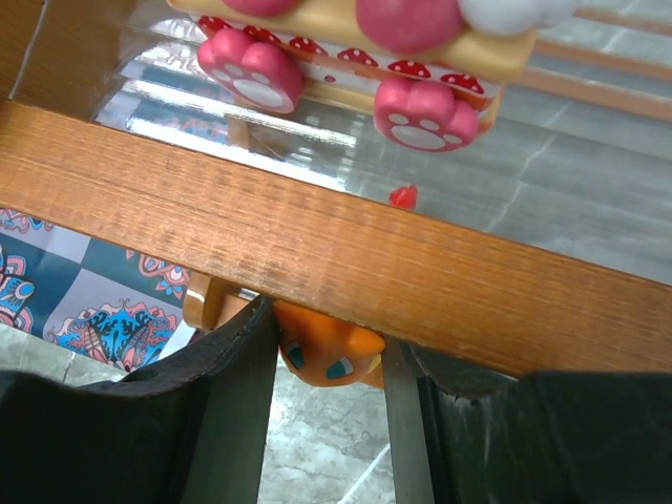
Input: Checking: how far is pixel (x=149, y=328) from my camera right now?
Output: ~226 mm
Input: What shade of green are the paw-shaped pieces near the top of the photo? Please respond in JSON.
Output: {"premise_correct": false, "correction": "The paw-shaped pieces are not green; they are pink with pale pads."}
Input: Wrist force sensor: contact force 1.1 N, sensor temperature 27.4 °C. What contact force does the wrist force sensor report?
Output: The wrist force sensor reports a contact force of 1.1 N.
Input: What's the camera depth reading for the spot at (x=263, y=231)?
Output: ~68 mm
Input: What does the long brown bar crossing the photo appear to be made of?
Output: The long brown bar appears to be made of varnished wood.
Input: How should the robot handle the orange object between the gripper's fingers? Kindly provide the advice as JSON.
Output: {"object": "orange object", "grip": "gentle but secure", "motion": "move slowly and keep clear of the bar directly in front of it"}
